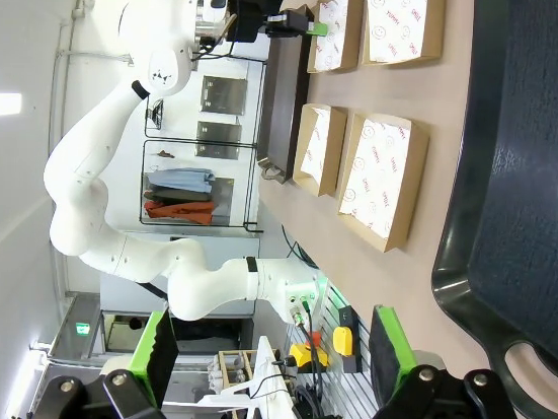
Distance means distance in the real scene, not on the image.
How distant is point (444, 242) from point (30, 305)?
13.380ft

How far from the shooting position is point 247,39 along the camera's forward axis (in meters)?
0.568

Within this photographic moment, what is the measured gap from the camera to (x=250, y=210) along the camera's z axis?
4368 mm

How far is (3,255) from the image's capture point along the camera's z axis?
8.324ft

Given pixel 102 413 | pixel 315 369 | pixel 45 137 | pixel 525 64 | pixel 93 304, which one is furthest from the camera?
pixel 93 304

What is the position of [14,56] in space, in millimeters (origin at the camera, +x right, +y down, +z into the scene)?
(-2221, -1314, 2335)

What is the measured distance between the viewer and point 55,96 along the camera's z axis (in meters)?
3.511

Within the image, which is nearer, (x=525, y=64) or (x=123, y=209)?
(x=525, y=64)

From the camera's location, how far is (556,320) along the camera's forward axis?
197 millimetres

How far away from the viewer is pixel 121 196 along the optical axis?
13.290ft

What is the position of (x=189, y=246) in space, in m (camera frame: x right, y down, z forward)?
(-0.234, 0.096, 0.941)

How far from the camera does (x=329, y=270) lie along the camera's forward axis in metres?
0.584

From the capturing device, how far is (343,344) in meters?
0.747

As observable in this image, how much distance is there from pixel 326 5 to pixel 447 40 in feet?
1.122

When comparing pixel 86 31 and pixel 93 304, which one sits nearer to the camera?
pixel 86 31

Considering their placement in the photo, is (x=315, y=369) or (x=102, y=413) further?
(x=315, y=369)

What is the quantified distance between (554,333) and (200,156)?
4.154 metres

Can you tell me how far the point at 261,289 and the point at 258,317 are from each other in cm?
334.7

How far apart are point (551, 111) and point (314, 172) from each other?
1.470 feet

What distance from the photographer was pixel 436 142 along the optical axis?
35.3 cm

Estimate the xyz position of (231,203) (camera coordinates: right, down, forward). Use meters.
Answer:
(-0.561, -0.072, 4.299)

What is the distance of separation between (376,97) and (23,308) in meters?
3.830

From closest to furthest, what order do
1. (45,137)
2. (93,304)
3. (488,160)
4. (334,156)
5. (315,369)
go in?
1. (488,160)
2. (334,156)
3. (315,369)
4. (45,137)
5. (93,304)
